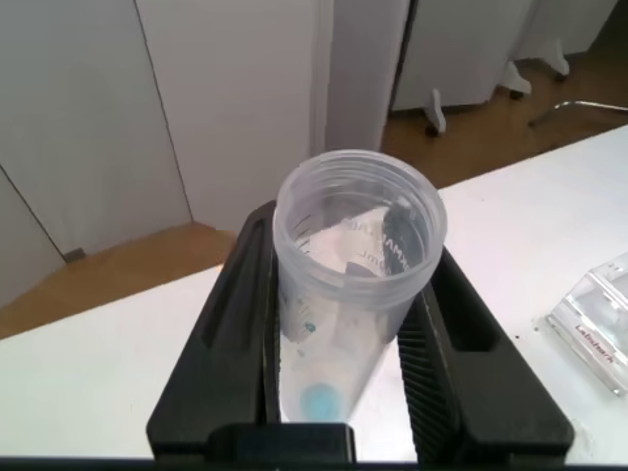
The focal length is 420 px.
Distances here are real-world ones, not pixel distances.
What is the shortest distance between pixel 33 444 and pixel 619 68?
2564 mm

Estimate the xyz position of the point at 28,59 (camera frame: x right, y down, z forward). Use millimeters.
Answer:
(-579, -357, 819)

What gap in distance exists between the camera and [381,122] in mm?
1182

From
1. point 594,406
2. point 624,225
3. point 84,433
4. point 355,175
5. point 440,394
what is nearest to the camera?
point 440,394

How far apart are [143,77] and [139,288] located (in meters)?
0.585

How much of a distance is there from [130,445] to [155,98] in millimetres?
895

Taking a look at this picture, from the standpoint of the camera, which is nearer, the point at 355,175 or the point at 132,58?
the point at 355,175

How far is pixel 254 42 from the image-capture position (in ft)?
2.662

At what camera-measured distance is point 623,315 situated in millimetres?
333

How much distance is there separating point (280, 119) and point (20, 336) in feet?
2.274

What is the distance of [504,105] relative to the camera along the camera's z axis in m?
1.817

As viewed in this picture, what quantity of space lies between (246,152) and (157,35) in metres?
0.319

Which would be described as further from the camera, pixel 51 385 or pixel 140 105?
pixel 140 105

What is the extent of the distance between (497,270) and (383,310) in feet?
1.233

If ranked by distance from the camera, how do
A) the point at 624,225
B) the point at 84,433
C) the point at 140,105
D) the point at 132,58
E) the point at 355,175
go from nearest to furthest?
the point at 355,175 < the point at 84,433 < the point at 624,225 < the point at 132,58 < the point at 140,105

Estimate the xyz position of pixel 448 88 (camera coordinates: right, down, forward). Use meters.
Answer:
(0.515, -0.568, 1.651)

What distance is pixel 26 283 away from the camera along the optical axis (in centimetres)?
118.1

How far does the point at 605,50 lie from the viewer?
213.0 cm

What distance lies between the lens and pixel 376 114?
1160 millimetres

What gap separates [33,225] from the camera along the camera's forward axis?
109.4 centimetres

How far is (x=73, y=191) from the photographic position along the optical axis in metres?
1.087

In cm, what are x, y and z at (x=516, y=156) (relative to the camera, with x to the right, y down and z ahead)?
(75.7, -29.7, 162.0)

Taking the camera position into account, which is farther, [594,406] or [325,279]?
[594,406]
